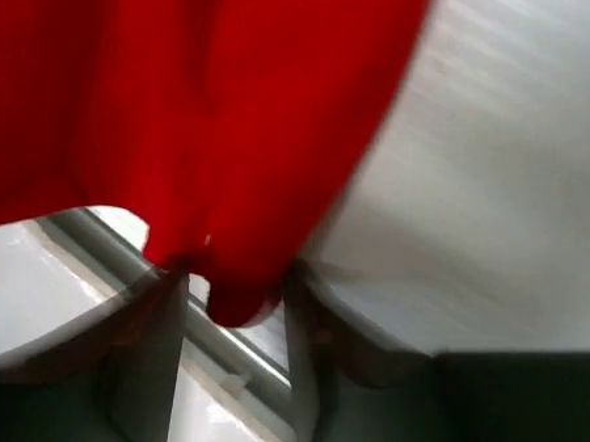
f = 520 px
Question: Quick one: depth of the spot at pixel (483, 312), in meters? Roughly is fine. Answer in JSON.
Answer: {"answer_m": 0.12}

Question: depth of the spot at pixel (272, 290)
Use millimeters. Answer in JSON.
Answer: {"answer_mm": 146}

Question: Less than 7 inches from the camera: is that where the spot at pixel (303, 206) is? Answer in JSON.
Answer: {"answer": true}

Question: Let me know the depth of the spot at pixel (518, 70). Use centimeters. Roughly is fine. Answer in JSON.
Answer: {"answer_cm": 9}

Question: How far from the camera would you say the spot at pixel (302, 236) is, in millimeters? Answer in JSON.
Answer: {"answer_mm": 132}

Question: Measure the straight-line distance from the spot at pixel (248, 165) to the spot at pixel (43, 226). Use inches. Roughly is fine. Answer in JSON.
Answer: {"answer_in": 6}

